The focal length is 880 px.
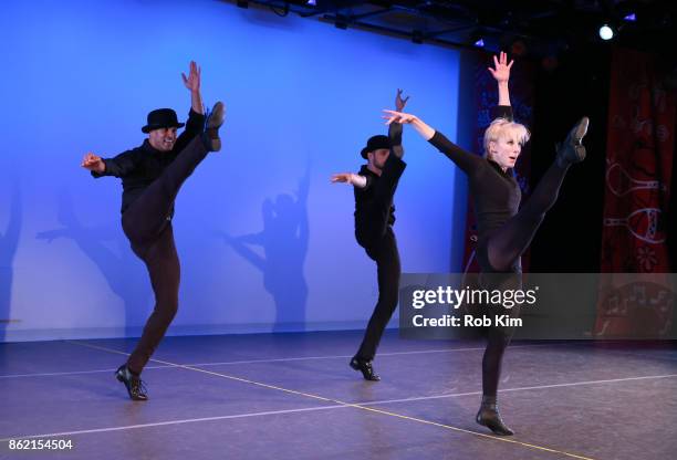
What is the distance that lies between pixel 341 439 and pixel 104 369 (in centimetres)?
223

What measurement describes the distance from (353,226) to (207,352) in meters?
2.59

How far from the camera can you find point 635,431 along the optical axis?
3.99m

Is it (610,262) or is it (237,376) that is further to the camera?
(610,262)

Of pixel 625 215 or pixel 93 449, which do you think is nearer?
pixel 93 449

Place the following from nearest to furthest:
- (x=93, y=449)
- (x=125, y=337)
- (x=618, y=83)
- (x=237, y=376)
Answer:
(x=93, y=449) → (x=237, y=376) → (x=125, y=337) → (x=618, y=83)

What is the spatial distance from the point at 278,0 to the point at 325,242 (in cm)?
227

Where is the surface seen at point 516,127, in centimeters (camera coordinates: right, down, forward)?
(80, -46, 394)

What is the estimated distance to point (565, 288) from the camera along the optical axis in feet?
30.1

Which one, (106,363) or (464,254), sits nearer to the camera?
(106,363)

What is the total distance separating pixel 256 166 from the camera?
25.8 feet

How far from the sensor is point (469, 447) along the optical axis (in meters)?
3.57

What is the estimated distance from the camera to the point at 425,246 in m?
9.07

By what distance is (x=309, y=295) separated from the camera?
8.24 m

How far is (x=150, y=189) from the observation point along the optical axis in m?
4.29

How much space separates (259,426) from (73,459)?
919 millimetres

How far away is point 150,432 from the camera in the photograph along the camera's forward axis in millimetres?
3623

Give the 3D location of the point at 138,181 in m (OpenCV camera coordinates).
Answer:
(-1.03, -0.25, 4.52)

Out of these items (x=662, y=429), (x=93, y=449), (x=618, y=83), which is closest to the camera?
(x=93, y=449)

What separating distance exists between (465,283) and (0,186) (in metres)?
4.78

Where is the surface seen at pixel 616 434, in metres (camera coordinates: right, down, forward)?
(1.25, 0.91, 3.92)

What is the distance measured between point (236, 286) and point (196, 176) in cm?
105

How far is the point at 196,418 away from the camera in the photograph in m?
3.96
